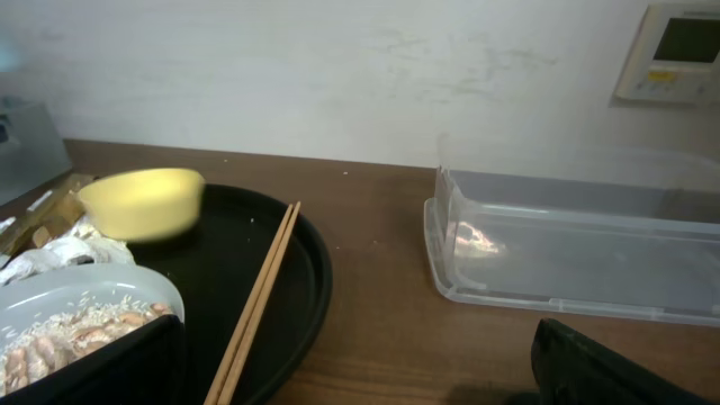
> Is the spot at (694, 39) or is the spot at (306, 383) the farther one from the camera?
spot at (694, 39)
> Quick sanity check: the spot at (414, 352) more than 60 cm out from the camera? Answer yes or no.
no
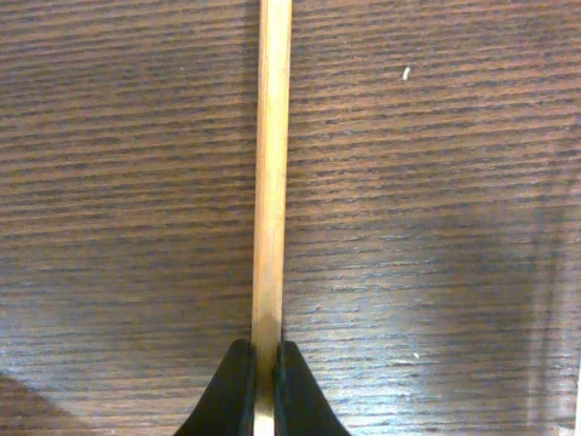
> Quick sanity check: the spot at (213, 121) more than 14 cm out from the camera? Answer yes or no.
no
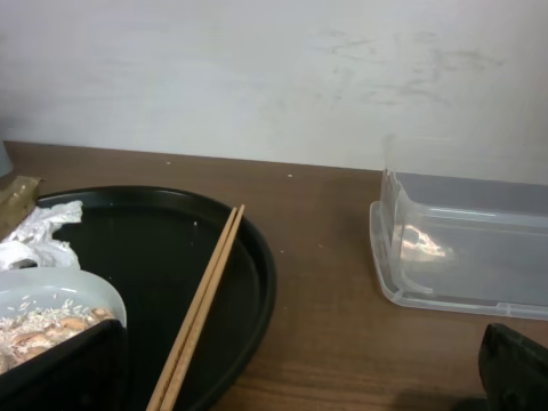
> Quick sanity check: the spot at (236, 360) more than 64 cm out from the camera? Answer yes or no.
no
